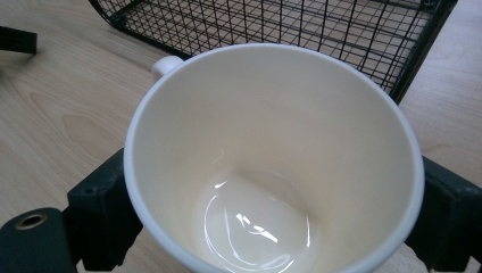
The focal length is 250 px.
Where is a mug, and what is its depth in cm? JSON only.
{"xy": [255, 167], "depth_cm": 13.4}
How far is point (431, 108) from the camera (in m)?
0.186
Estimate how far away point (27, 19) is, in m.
0.339
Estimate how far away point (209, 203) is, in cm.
12.5
